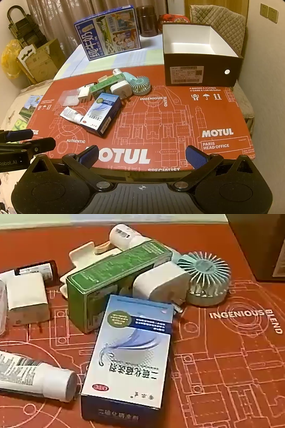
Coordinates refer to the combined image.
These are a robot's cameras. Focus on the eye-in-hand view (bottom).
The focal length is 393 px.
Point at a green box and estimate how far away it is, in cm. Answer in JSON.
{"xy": [115, 282], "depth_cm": 37.4}
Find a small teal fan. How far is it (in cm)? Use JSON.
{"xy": [207, 274], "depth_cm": 42.1}
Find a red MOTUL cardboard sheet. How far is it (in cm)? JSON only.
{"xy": [260, 377], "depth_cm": 37.9}
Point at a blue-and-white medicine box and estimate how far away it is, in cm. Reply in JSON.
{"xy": [131, 361], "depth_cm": 32.7}
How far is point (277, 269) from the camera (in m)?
0.46
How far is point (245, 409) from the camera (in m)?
0.35
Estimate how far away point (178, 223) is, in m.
0.54
